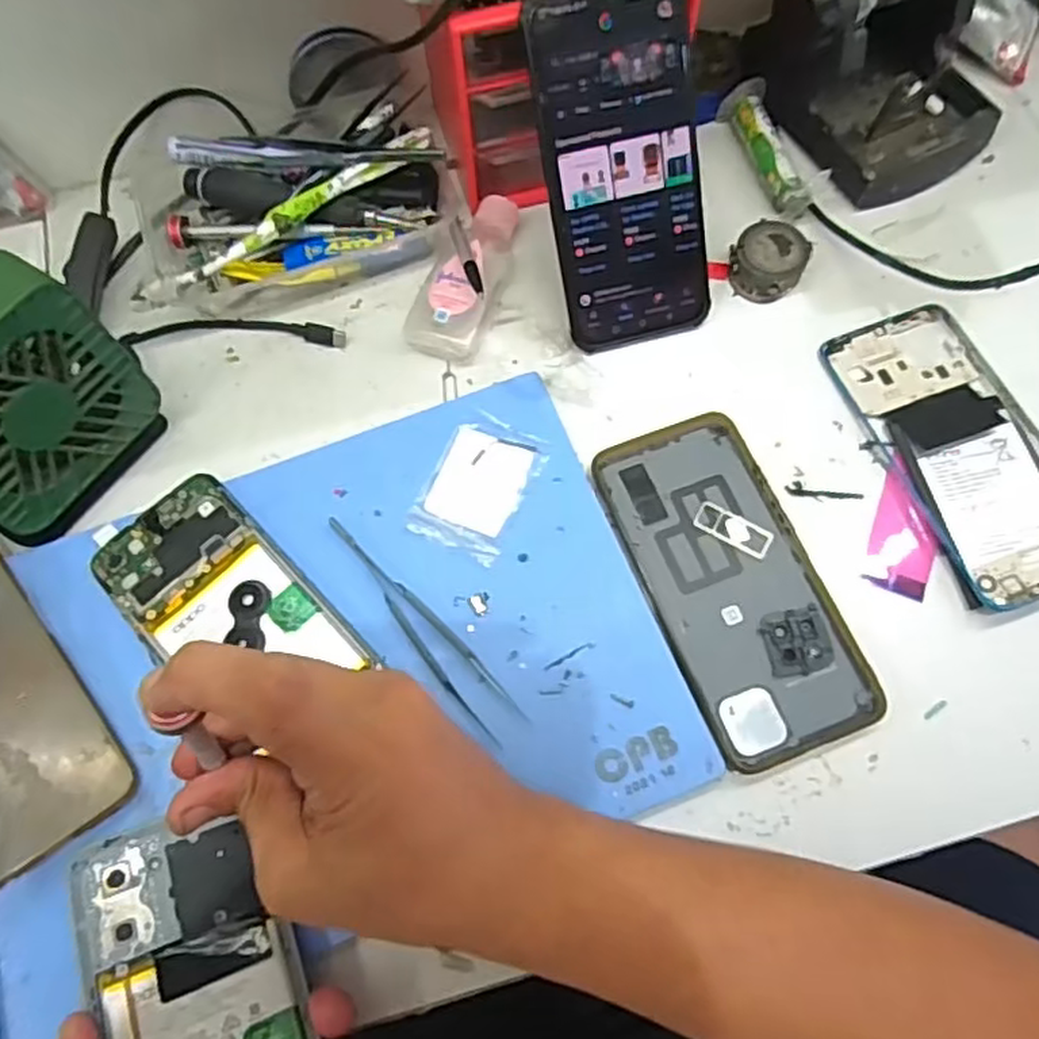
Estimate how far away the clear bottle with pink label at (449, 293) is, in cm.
43.6
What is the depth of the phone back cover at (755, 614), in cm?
37.3
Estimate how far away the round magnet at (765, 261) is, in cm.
43.3
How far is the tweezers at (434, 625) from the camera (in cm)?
36.2
